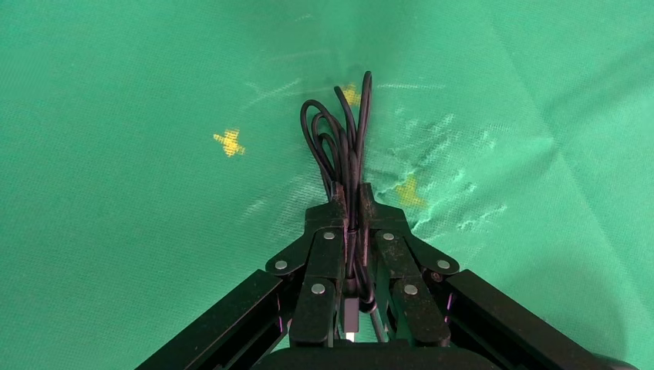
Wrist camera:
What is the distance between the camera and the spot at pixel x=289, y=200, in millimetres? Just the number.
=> 170
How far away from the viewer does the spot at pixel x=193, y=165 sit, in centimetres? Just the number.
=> 16.3
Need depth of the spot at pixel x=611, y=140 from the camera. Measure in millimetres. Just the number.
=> 196
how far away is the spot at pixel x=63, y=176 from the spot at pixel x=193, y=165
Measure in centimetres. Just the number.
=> 5.8
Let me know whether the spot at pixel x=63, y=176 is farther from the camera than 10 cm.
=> yes
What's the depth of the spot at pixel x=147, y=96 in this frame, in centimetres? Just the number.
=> 16.2
